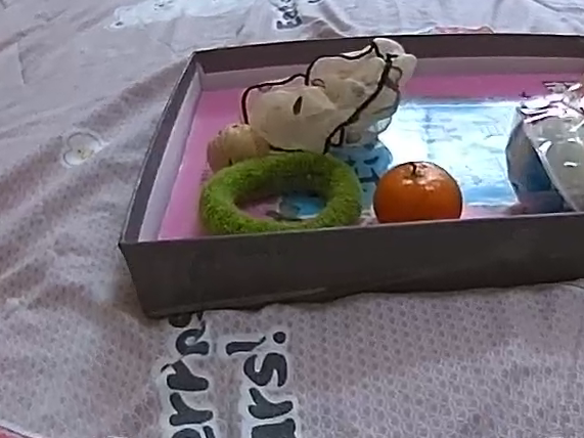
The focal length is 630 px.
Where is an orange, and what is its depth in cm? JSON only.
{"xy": [418, 192], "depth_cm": 26.4}
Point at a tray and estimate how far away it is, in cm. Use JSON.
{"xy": [444, 262], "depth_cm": 25.4}
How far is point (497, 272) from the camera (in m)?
0.259
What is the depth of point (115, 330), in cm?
24.9
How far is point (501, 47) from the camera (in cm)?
42.1
